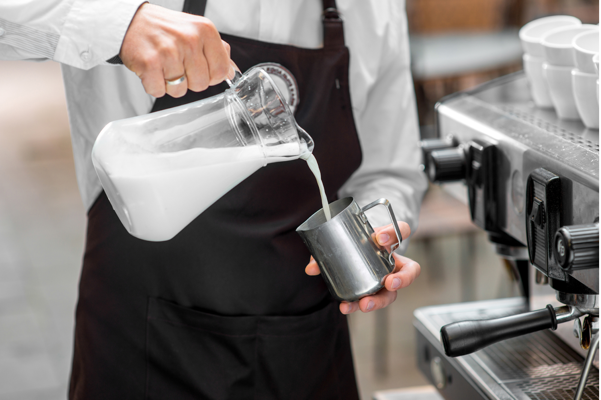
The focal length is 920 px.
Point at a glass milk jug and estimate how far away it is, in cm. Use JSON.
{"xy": [195, 155], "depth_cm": 90.8}
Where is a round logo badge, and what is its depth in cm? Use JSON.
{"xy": [283, 82], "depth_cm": 108.4}
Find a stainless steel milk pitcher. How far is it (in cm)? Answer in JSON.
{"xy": [349, 249], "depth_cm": 97.1}
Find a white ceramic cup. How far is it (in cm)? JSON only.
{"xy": [540, 30], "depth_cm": 118.3}
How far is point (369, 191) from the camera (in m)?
1.24
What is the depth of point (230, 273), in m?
1.10
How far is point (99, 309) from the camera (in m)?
1.12
